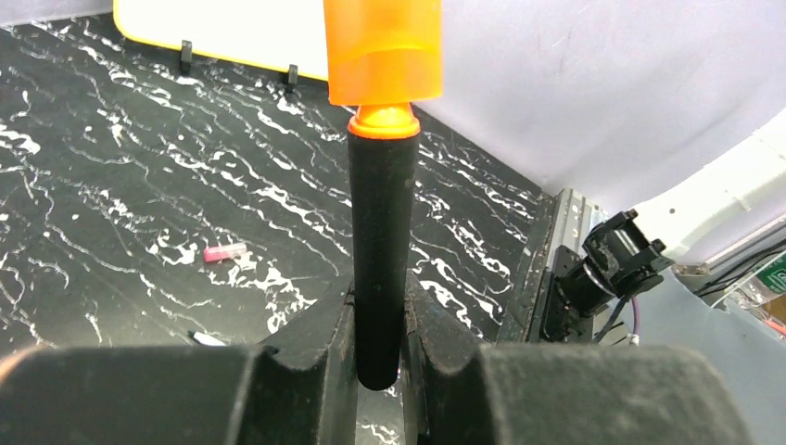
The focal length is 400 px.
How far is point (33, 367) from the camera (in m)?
0.033
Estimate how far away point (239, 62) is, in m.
0.628
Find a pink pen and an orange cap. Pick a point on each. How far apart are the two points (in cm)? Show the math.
Pink pen: pixel (220, 252), depth ≈ 39.0 cm
Orange cap: pixel (383, 32), depth ≈ 7.9 cm
Offset across the image ≈ 17.3 cm
Depth offset = 39.0 - 7.9 = 31.1 cm
Straight-line distance = √(offset across the image² + depth offset²) = √(17.3² + 31.1²) = 35.6 cm
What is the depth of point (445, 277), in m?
0.499
